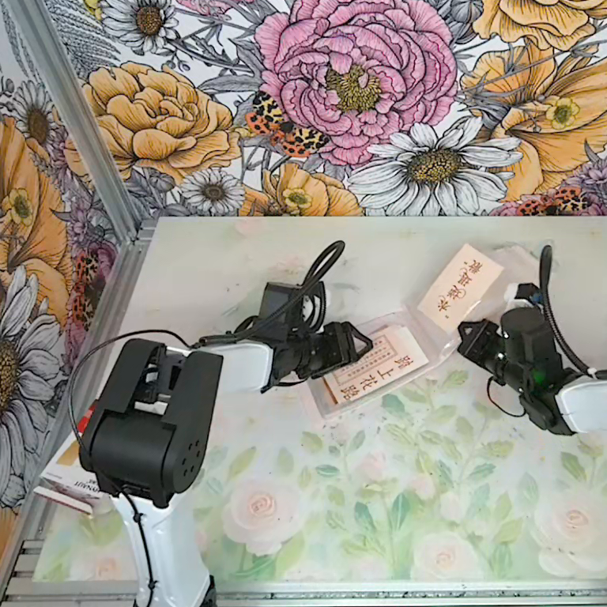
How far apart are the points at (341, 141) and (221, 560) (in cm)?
72.4
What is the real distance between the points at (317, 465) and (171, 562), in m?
0.338
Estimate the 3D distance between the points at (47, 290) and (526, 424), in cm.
80.9
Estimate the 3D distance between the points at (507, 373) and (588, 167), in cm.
54.6
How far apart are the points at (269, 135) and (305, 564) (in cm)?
73.0
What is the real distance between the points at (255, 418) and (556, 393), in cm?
48.3
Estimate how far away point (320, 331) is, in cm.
91.0
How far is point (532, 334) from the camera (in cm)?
75.8
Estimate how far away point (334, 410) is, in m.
0.965
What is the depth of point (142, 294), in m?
1.140
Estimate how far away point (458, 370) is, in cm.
101.7
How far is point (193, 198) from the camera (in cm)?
123.8
